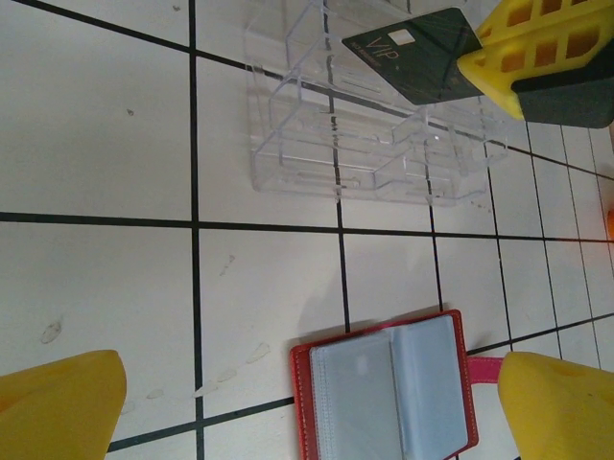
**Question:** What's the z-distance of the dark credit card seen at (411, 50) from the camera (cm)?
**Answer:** 17.6 cm

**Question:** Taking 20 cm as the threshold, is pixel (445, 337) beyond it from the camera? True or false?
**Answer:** true

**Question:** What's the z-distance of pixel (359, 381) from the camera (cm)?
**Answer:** 23.1 cm

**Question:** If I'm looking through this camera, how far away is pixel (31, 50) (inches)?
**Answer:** 6.6 in

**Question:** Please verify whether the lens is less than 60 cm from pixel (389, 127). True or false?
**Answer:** true

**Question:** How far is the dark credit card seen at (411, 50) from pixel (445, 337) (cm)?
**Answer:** 20.6 cm

